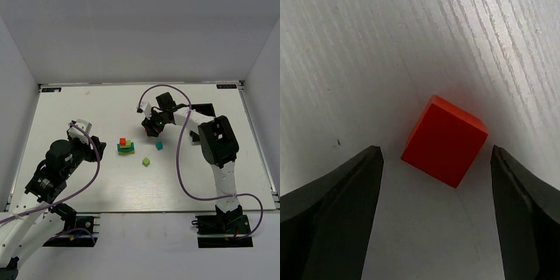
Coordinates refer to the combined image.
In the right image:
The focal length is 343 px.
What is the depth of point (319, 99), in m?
0.149
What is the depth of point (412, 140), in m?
0.130
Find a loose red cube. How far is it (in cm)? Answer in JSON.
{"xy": [445, 140], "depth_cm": 13.0}
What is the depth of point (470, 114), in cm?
15.0
